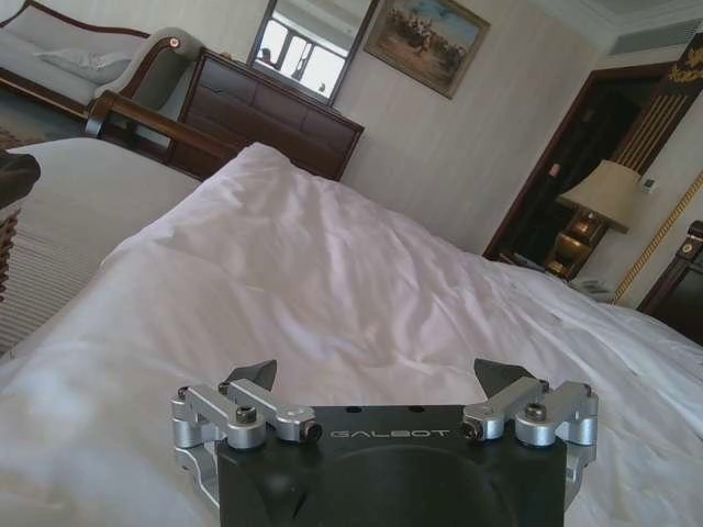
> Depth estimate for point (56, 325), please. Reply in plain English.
About 29 cm from the camera.
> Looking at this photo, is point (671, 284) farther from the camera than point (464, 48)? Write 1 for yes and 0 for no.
0
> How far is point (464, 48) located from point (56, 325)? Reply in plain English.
I get 367 cm.
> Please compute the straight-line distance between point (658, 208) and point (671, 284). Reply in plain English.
It's about 54 cm.
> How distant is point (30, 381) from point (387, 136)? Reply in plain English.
Somewhere around 350 cm.
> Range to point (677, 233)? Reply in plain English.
Its depth is about 227 cm.
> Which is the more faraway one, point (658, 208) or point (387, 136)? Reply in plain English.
Point (387, 136) is the farther one.
